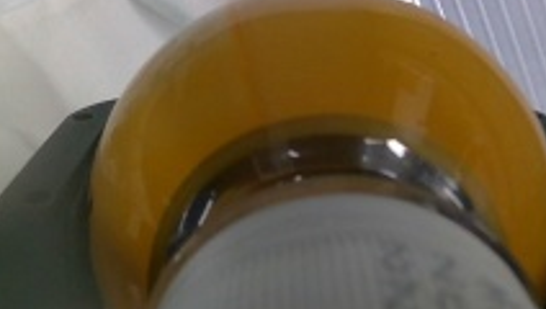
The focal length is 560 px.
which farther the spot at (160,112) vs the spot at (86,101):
spot at (86,101)
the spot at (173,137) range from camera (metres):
0.075
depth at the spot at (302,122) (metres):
0.072
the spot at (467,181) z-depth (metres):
0.074
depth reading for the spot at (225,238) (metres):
0.062
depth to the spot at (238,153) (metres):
0.072
